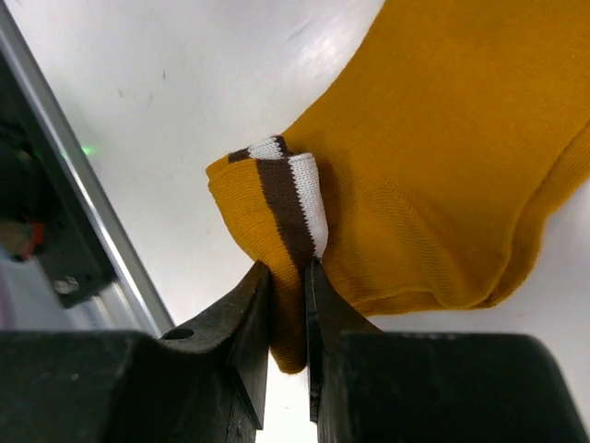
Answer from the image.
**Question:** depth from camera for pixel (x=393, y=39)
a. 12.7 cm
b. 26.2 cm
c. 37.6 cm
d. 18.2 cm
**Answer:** a

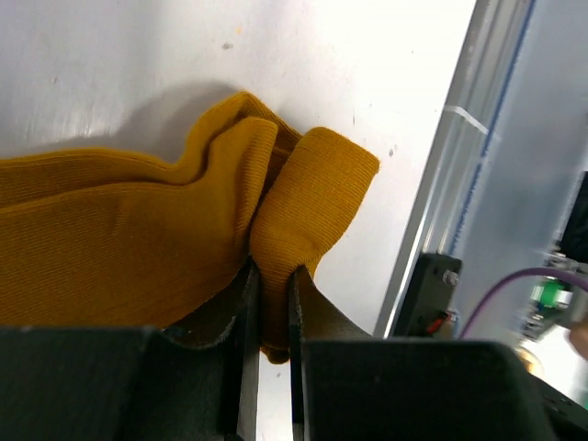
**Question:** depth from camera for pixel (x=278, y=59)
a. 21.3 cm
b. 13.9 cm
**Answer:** b

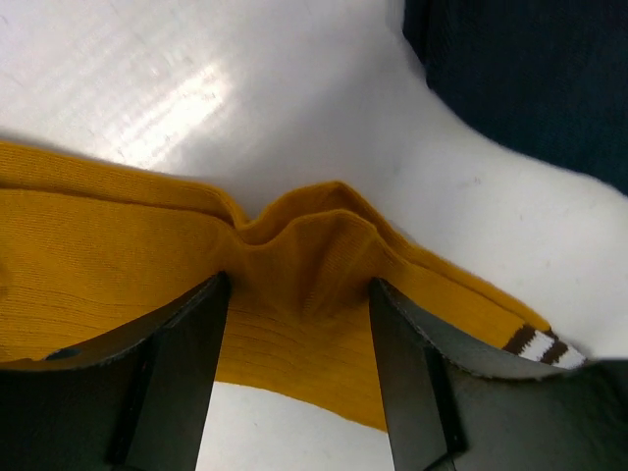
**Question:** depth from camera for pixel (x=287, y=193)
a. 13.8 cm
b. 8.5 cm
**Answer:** a

